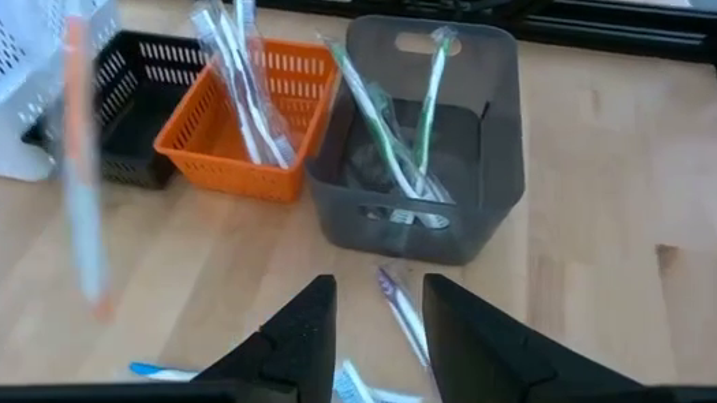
Is point (589, 262) in front of the black basket at (148, 92), as seen from the camera? Yes or no?
Answer:
yes
Estimate the distance from the camera to the grey bin at (394, 140). Give it in mm.
Answer:
approx. 337 mm
Estimate the distance from the camera to the orange basket at (242, 92). Give it in mm.
Answer:
approx. 365 mm
Where along the depth axis is point (369, 185), counting from the camera in mm?
Answer:
approx. 371 mm
In the actual world, the orange basket at (242, 92) is how far from the grey bin at (394, 140) in mm?
Answer:
approx. 134 mm
For the log: distance between point (556, 278) and the black basket at (148, 92) in mm?
Answer:
approx. 408 mm
Give the depth of point (529, 267) relative to the camera. Give it in mm.
Answer:
approx. 329 mm
So is point (556, 278) further from the camera than 200 mm, would you say? Yes or no?
Answer:
yes
